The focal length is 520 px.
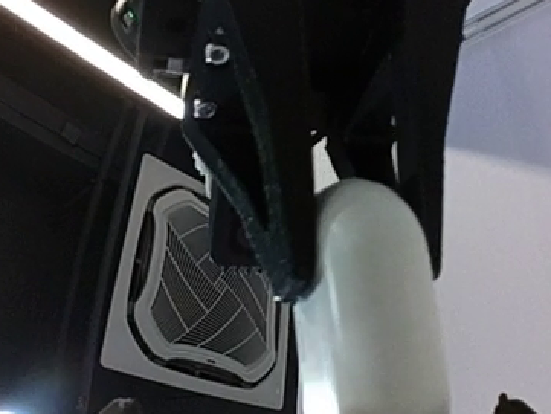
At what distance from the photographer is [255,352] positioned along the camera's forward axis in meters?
2.138

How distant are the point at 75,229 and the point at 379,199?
2361 millimetres

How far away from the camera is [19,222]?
2.079 metres

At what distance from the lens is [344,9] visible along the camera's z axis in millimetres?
135

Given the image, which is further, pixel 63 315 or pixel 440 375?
pixel 63 315

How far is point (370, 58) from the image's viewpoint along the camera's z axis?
14.7 centimetres

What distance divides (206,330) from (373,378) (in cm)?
201.8

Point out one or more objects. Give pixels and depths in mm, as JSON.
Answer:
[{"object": "case", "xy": [374, 323], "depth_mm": 93}]

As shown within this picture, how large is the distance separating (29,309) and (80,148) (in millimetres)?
718

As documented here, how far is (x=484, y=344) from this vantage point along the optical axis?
24.87 inches

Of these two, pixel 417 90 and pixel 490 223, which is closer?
pixel 417 90

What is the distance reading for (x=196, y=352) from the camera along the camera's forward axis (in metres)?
1.992

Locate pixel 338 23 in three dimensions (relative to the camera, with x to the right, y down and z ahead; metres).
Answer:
(0.017, -0.052, 0.140)

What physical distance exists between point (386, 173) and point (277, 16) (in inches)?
2.38

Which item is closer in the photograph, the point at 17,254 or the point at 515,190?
the point at 515,190

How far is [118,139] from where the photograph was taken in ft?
7.440

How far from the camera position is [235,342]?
209.2 centimetres

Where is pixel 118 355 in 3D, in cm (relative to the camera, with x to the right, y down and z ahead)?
(-57.9, 54.7, 180.9)
